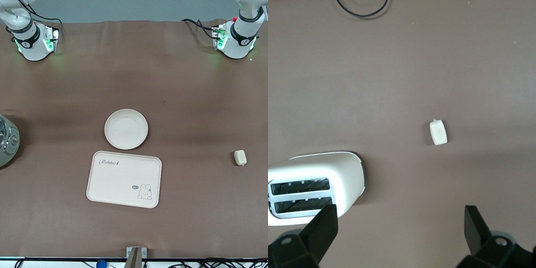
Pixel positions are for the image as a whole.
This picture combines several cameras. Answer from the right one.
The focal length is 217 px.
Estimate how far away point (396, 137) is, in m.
0.61
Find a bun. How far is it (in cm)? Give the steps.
Location: (438, 132)
Edge pixels: (434, 119), (441, 144)
Apparent size = √((441 − 434)² + (144 − 119)²) = 26 px
Physical size ≈ 6.9 cm
Distance = focal length × physical size ÷ apparent size = 217 × 6.9 ÷ 26 = 57.6 cm
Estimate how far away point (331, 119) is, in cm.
60.5
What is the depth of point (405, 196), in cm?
62.2
